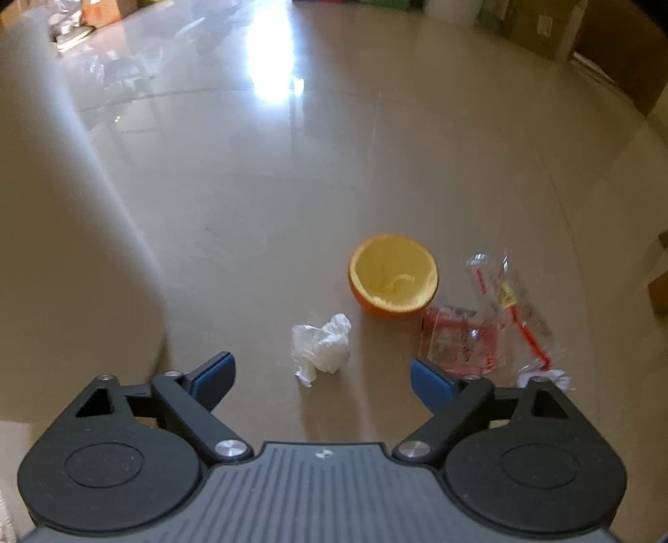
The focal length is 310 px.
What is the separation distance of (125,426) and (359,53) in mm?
671

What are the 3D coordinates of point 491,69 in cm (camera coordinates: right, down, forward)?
(40.0, -53.9, 53.7)

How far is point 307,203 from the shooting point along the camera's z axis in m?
0.29

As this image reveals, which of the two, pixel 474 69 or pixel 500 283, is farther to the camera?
pixel 474 69

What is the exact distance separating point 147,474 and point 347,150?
1.145 feet

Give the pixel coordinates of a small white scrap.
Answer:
(558,379)

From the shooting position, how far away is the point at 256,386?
0.744 feet

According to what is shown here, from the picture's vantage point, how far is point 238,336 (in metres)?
0.24

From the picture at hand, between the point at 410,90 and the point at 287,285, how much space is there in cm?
39.2

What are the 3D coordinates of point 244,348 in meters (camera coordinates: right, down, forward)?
(-0.070, 0.051, 0.237)

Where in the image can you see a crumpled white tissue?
[322,347]

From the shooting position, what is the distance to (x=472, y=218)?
29.0 centimetres

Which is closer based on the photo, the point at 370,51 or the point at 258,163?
the point at 258,163

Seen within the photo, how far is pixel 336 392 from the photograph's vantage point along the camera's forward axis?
23.0 cm

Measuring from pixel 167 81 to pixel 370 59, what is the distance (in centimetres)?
39.3

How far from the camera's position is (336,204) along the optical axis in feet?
0.96

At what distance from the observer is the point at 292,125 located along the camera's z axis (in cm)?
34.8

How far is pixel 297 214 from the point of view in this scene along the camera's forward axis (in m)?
0.29

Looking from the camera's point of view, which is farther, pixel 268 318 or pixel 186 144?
pixel 186 144
